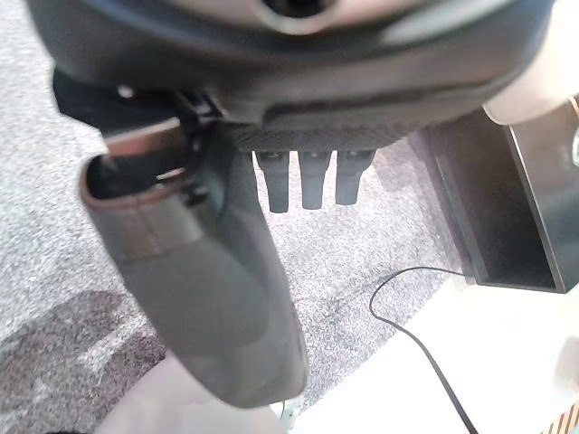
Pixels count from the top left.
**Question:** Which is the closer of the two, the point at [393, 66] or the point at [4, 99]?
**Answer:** The point at [393, 66].

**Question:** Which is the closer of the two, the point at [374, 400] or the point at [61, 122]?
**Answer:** The point at [61, 122].

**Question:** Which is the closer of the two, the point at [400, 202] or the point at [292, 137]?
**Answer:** The point at [292, 137].

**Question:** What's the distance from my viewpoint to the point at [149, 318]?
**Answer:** Approximately 65 millimetres.

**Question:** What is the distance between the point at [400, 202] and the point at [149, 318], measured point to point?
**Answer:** Approximately 657 millimetres.

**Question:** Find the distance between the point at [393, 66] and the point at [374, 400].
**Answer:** Approximately 676 millimetres.

